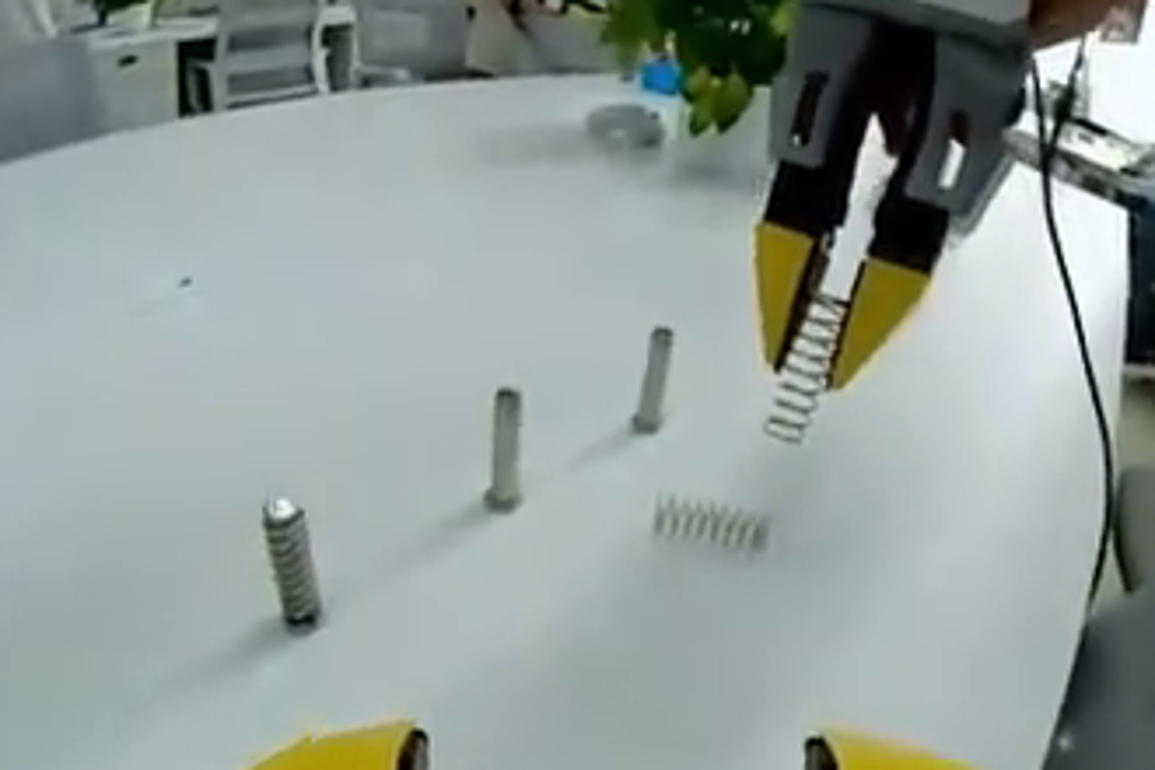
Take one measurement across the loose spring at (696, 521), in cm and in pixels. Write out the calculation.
True span ≈ 5.4 cm
Endpoints: (654, 513), (767, 536)
Span in the image = √((767 − 654)² + (536 − 513)²) = 115 px
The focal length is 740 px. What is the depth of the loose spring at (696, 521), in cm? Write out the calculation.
Distance from the camera = focal length × true span ÷ span in the image = 740 × 5.4 ÷ 115 = 34.7 cm
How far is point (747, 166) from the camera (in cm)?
87.7
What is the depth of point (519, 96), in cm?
122.3
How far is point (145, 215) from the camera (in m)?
0.574
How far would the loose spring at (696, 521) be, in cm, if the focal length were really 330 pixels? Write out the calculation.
Distance from the camera = focal length × true span ÷ span in the image = 330 × 5.4 ÷ 115 = 15.5 cm
